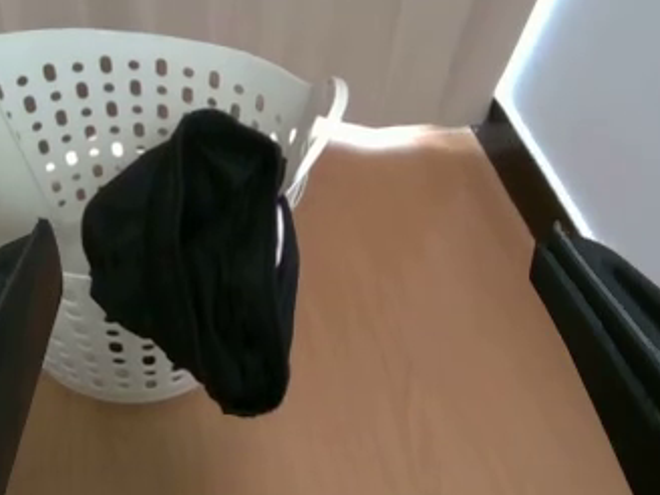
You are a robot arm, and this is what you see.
From this vantage point, how far off is the surface at (339,198)?
A: 1119 mm
B: 2401 mm
C: 5152 mm
Answer: A
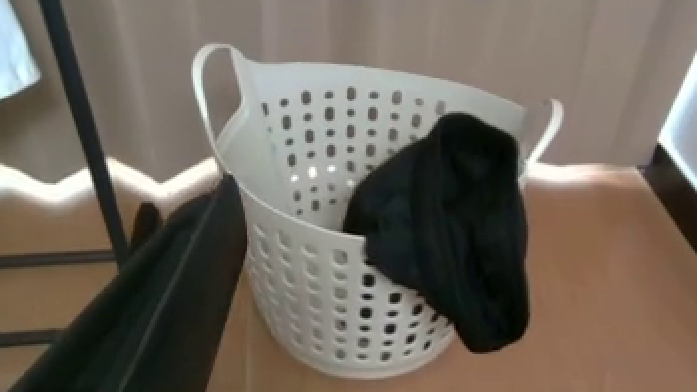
From this vantage point, how far off is the surface at (305,58)?
A: 1109 mm
B: 551 mm
C: 274 mm
Answer: A
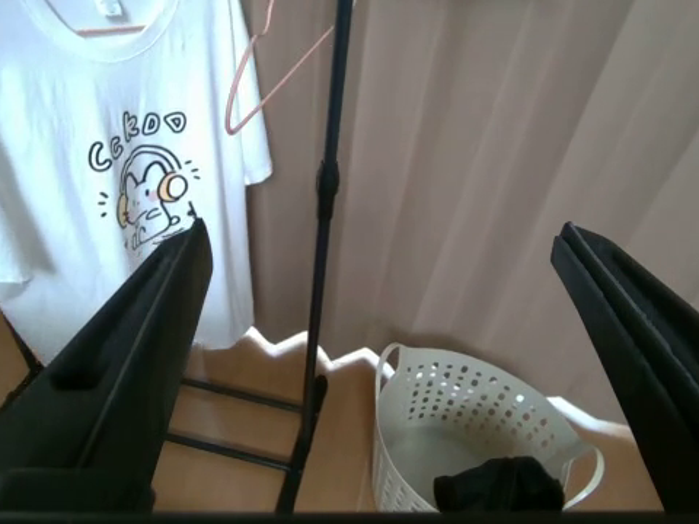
From this vantage point, how far off is the surface at (278,66)?
A: 856 mm
B: 482 mm
Answer: A
